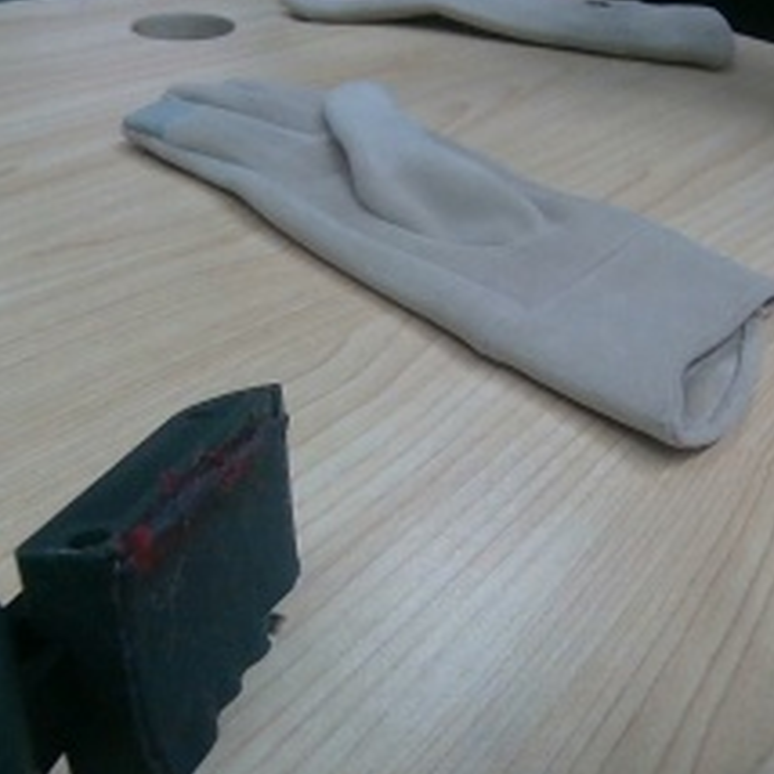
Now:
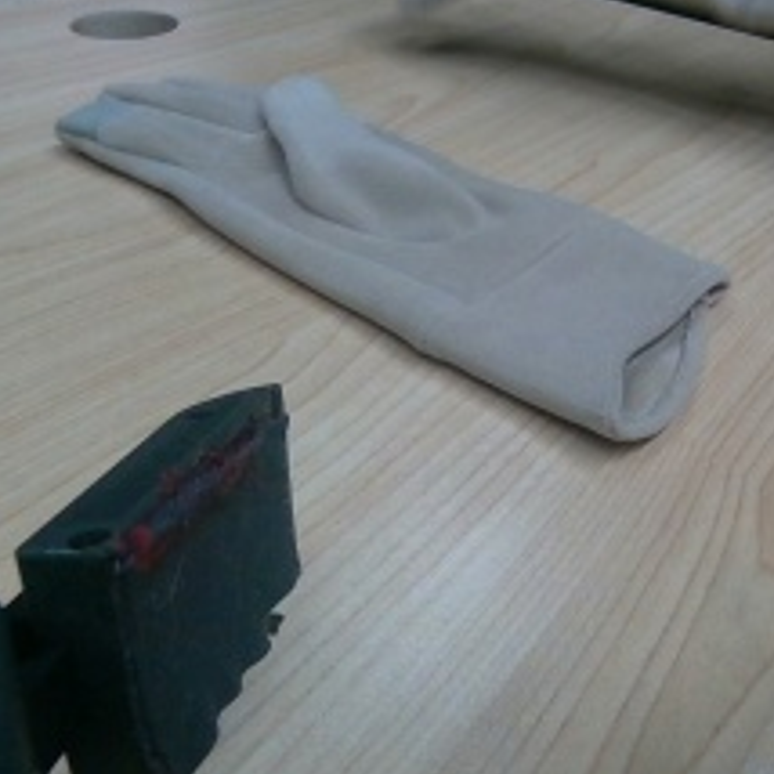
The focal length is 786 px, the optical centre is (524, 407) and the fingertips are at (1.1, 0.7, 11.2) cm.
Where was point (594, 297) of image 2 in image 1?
[651, 305]
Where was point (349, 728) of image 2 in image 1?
[418, 721]
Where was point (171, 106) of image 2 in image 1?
[234, 107]
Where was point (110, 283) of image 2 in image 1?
[177, 278]
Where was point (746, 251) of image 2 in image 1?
out of view
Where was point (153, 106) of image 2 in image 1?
[216, 107]
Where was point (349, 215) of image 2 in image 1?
[410, 218]
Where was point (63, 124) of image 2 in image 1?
[129, 122]
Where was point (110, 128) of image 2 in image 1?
[175, 127]
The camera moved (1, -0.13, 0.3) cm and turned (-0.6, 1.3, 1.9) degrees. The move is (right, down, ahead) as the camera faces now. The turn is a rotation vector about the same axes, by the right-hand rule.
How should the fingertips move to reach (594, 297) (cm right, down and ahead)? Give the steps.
In image 1: (651, 305)
Lens distortion: small
With the camera's turn undone = (651, 305) rotated by (0.6, -1.3, -1.9) degrees = (629, 293)
Shift in x = 629 - 594 = 35 px
Pixels from centre = 629 - 524 = 105 px
Depth = (focal length · move right - pixels from centre · move ahead) / shift = (786 · 1 - 105 · 0.3) / 35 = (786 - 31.5) / 35 = 754.5 / 35 = 21.6 cm
Right of the camera = (x - centre x) · depth / focal length = (594 - 524) · 21.6 / 786 = 1.9 cm
Down from the camera = (y - centre y) · depth / focal length = (297 - 407) · 21.6 / 786 = -3.0 cm
Offset = (right, down, depth) - fingertips = (1.9, -3.0, 21.6) - (1.1, 0.7, 11.2) = (0.8, -3.7, 10.4) cm
Between the fingers? no
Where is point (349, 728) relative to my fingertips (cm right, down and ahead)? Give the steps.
In image 1: (418, 721)
Lens distortion: small
With the camera's turn undone = (418, 721) rotated by (0.6, -1.3, -1.9) degrees = (411, 716)
Shift in x = 411 - 349 = 62 px
Pixels from centre = 411 - 524 = -113 px
Depth = (focal length · move right - pixels from centre · move ahead) / shift = (786 · 1 - (-113) · 0.3) / 62 = (786 - (-33.9)) / 62 = 819.9 / 62 = 13.2 cm
Right of the camera = (x - centre x) · depth / focal length = (349 - 524) · 13.2 / 786 = -2.9 cm
Down from the camera = (y - centre y) · depth / focal length = (728 - 407) · 13.2 / 786 = 5.4 cm
Offset = (right, down, depth) - fingertips = (-2.9, 5.4, 13.2) - (1.1, 0.7, 11.2) = (-4.0, 4.7, 2.0) cm
Between the fingers? no
